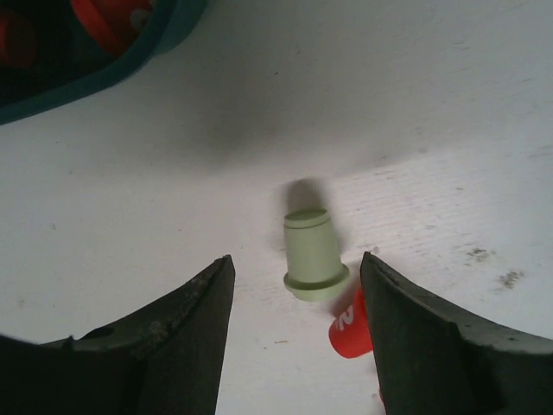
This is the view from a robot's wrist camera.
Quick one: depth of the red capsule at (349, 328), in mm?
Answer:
Measured from the camera, the red capsule at (349, 328) is 193 mm away.
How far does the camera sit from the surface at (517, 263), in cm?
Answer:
The surface at (517, 263) has a depth from the camera of 18.4 cm.
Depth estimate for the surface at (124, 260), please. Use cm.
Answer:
Seen from the camera, the surface at (124, 260) lies at a depth of 22.3 cm.
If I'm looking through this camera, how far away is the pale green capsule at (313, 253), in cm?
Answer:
Relative to the camera, the pale green capsule at (313, 253) sits at a depth of 17.0 cm.
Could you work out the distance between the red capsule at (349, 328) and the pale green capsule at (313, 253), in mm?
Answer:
The direct distance between the red capsule at (349, 328) and the pale green capsule at (313, 253) works out to 56 mm.
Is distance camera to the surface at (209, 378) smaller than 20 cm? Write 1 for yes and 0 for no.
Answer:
1
